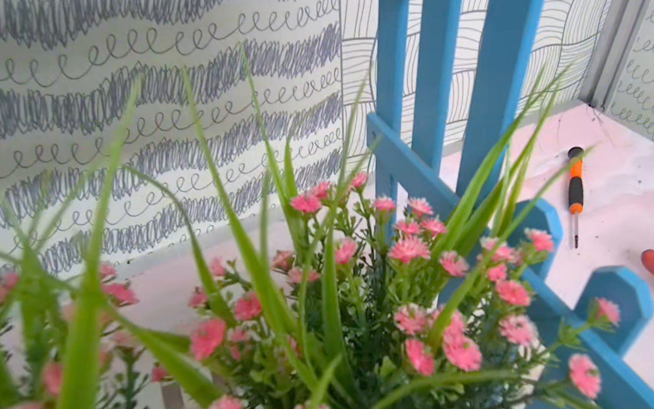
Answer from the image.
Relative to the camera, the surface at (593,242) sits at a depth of 14 inches.
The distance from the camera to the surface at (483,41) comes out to 6 inches.
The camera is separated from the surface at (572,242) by 15 inches.
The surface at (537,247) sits 6 inches from the camera.
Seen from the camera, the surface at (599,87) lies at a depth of 23 inches.
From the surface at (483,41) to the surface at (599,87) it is 21 inches.
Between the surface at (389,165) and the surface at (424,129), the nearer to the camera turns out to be the surface at (424,129).
